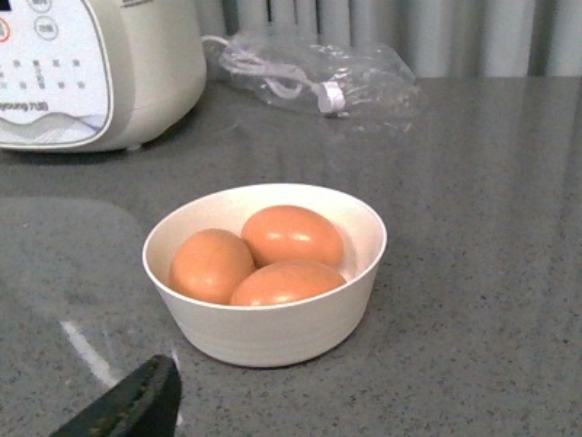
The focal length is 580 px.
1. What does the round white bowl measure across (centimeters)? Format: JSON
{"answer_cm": 10.3}
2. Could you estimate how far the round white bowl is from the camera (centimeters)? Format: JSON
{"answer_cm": 24.7}
